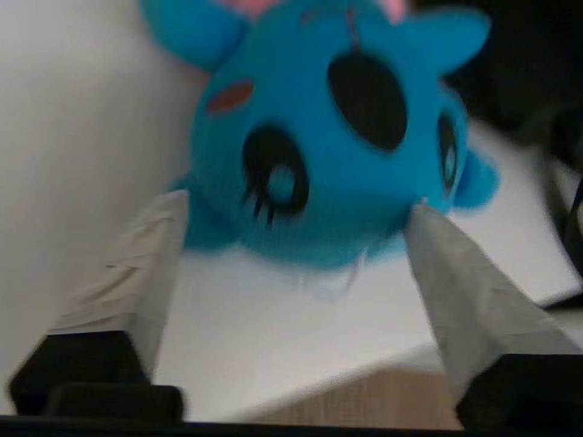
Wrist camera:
Of the two, the spot at pixel (169, 201) and the spot at pixel (150, 189), the one nearest the camera is the spot at pixel (169, 201).
Measured from the camera, the closer of the spot at pixel (87, 94) and the spot at pixel (413, 345) is the spot at pixel (87, 94).
Between the spot at pixel (1, 26) and the spot at pixel (87, 94), the distance is 4.2 cm.
The camera depth at the spot at pixel (1, 26) is 15.4 cm.
Comparing the spot at pixel (254, 329) with the spot at pixel (580, 393), the object at greater depth is the spot at pixel (254, 329).
From the spot at pixel (580, 393) to the spot at pixel (413, 345) it is 15.2 cm.
